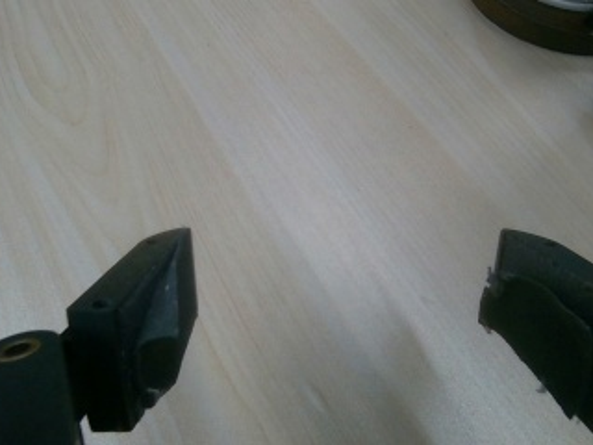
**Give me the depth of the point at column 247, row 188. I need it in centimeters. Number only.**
16.1

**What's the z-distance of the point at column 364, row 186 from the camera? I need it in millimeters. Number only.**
161

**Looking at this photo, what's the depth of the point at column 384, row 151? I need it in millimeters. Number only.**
168

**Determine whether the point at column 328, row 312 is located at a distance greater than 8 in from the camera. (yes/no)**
no

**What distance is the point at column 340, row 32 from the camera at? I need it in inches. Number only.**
7.9

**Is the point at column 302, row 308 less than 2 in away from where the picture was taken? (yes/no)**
no

